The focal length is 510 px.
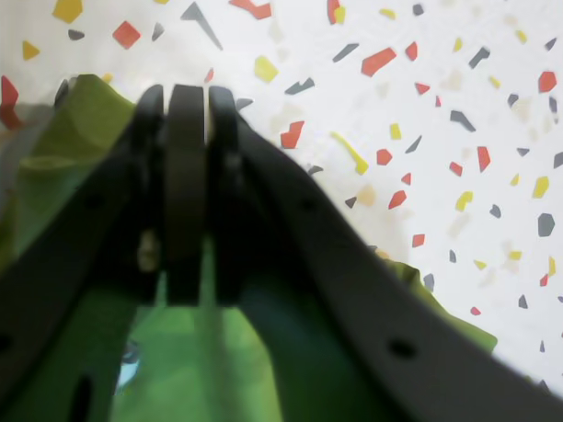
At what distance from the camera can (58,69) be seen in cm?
19.0

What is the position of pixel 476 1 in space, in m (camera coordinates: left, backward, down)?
(-0.100, -0.276, -0.111)

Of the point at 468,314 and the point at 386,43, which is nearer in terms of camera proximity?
the point at 386,43

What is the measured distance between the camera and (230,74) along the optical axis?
8.81 inches

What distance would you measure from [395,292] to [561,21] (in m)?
0.30

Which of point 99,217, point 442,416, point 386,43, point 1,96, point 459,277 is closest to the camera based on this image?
point 442,416

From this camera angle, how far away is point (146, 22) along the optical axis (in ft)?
0.66

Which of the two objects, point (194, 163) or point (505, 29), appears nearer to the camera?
point (194, 163)

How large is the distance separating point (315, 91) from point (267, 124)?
30 mm

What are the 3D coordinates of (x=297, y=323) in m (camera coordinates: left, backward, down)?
(-0.002, -0.078, 0.016)

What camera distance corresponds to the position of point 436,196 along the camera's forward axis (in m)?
0.29

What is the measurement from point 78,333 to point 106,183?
0.03 m

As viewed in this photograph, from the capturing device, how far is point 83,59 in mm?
194

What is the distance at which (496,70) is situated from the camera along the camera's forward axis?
0.953ft

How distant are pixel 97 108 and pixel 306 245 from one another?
151 mm

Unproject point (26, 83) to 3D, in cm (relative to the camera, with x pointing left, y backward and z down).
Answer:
(10.2, -18.5, -5.1)

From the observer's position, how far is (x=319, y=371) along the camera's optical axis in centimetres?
7.2

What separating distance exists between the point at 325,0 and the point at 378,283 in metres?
0.20

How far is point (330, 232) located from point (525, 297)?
0.955 ft

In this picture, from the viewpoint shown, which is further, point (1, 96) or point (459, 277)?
point (459, 277)

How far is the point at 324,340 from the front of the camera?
0.07 metres

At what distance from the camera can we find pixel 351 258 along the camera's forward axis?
0.07 metres

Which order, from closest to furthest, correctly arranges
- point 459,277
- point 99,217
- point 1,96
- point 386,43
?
point 99,217 < point 1,96 < point 386,43 < point 459,277
